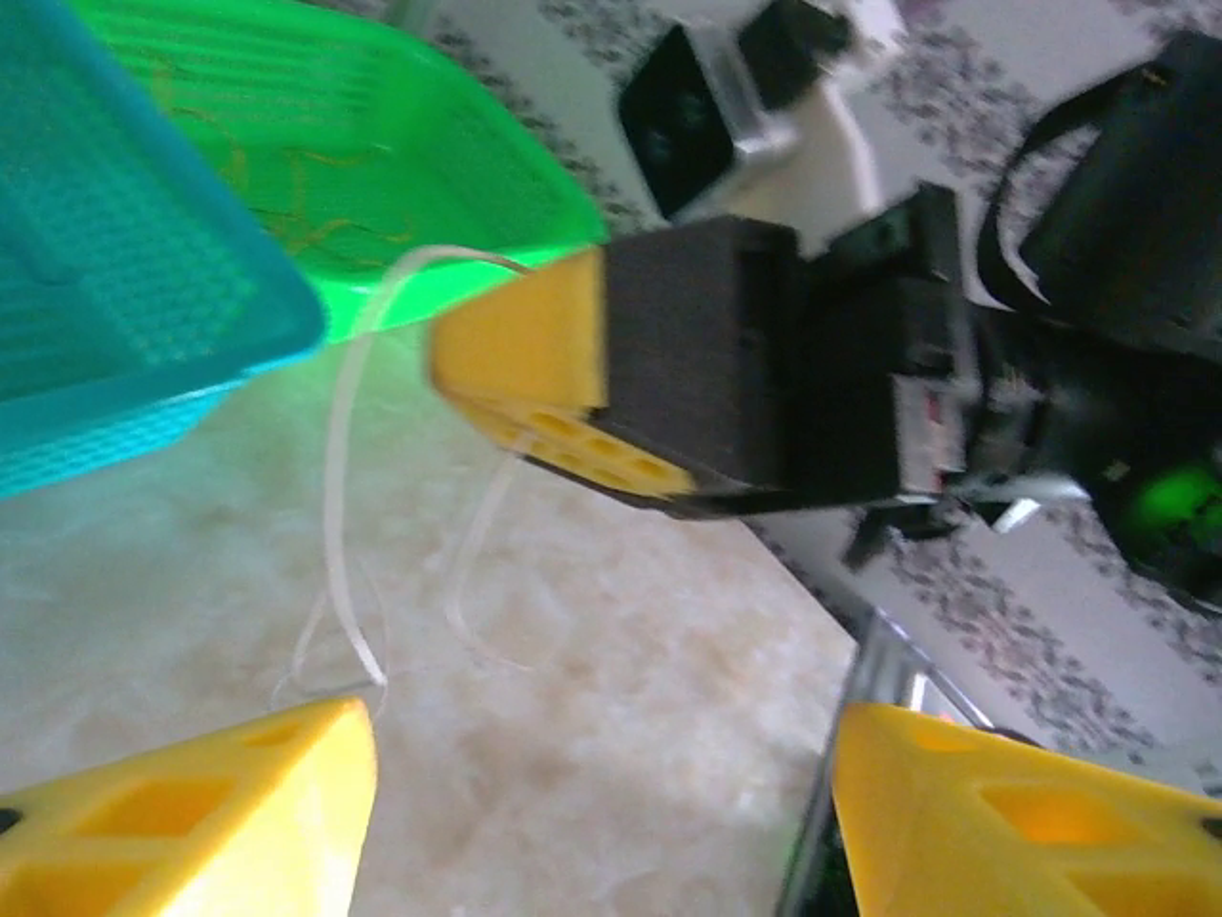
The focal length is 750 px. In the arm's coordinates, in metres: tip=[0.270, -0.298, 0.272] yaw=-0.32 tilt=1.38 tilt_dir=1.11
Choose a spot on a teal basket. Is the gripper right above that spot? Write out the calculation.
Teal basket: at (115, 249)
Going straight down, the gripper lands: below the picture
Gap right in the picture: about -0.161 m
Gap up in the picture: about 0.304 m
Picture right, in the arm's axes = (cos(yaw), sin(yaw)) = (cos(-0.32), sin(-0.32)) = (0.949, -0.315)
Picture up, in the arm's axes = (-sin(yaw), cos(yaw)) = (0.315, 0.949)
Move = gap right * picture right + gap up * picture up = -0.161 * (0.949, -0.315) + 0.304 * (0.315, 0.949) = (-0.057, 0.339) m
Target = tip + move = (0.270, -0.298) + (-0.057, 0.339) = (0.213, 0.041) m
Distance to move = sqrt((-0.057)^2 + 0.339^2) = 0.344 m
Lined up (within 0.02 m)? 0.344 >= 0.02, so no
